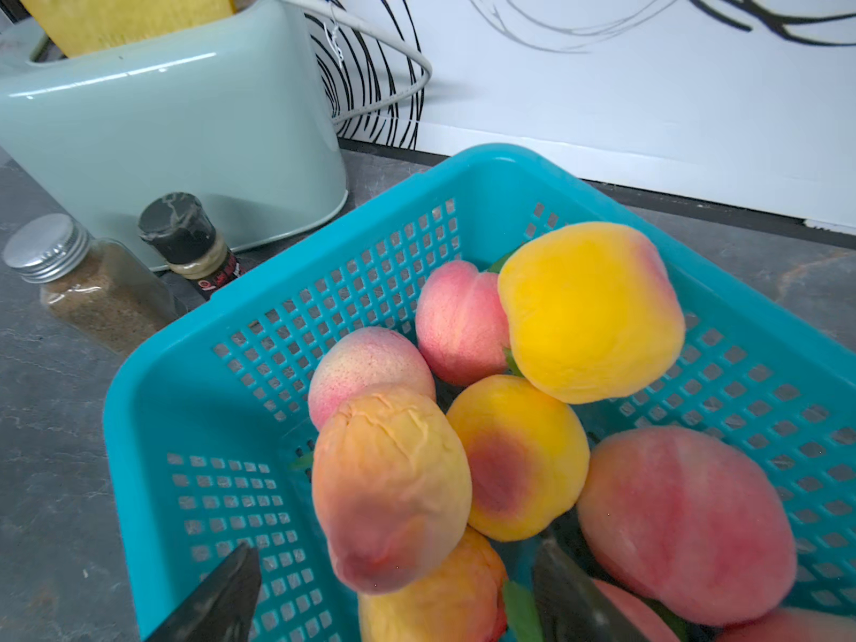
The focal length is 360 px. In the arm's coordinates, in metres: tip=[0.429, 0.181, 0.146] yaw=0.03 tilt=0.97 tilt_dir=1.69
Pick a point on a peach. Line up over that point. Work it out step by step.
Peach: at (682, 518)
Where the gripper would land: (408, 525)
Gap right in the picture ≈ 0.108 m
Gap up in the picture ≈ 0.003 m
Picture right, in the arm's axes = (cos(yaw), sin(yaw)) = (cos(0.03), sin(0.03)) = (1.000, 0.030)
Picture up, in the arm's axes = (-sin(yaw), cos(yaw)) = (-0.030, 1.000)
Move = gap right × picture right + gap up × picture up = 0.108 × (1.000, 0.030) + 0.003 × (-0.030, 1.000) = (0.108, 0.006) m
Target = tip + move = (0.429, 0.181) + (0.108, 0.006) = (0.537, 0.187) m
Length of the move = √(0.108² + 0.006²) = 0.108 m
Lined up before the move (within 0.02 m)? 0.108 ≥ 0.02, so no
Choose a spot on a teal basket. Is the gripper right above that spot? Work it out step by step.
Teal basket: at (208, 429)
Where the gripper would land: (408, 525)
Gap right in the picture ≈ -0.117 m
Gap up in the picture ≈ 0.044 m
Picture right, in the arm's axes = (cos(yaw), sin(yaw)) = (cos(0.03), sin(0.03)) = (1.000, 0.030)
Picture up, in the arm's axes = (-sin(yaw), cos(yaw)) = (-0.030, 1.000)
Move = gap right × picture right + gap up × picture up = -0.117 × (1.000, 0.030) + 0.044 × (-0.030, 1.000) = (-0.118, 0.040) m
Target = tip + move = (0.429, 0.181) + (-0.118, 0.040) = (0.311, 0.221) m
Length of the move = √((-0.118)² + 0.040²) = 0.125 m
Lined up (within 0.02 m)? 0.125 ≥ 0.02, so no
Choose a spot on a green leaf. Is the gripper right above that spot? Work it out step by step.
Green leaf: at (519, 600)
Where the gripper would land: (408, 525)
Gap right in the picture ≈ 0.041 m
Gap up in the picture ≈ -0.026 m
Picture right, in the arm's axes = (cos(yaw), sin(yaw)) = (cos(0.03), sin(0.03)) = (1.000, 0.030)
Picture up, in the arm's axes = (-sin(yaw), cos(yaw)) = (-0.030, 1.000)
Move = gap right × picture right + gap up × picture up = 0.041 × (1.000, 0.030) + (-0.026) × (-0.030, 1.000) = (0.042, -0.025) m
Target = tip + move = (0.429, 0.181) + (0.042, -0.025) = (0.471, 0.156) m
Length of the move = √(0.042² + (-0.025)²) = 0.049 m
Lined up (within 0.02 m)? 0.049 ≥ 0.02, so no
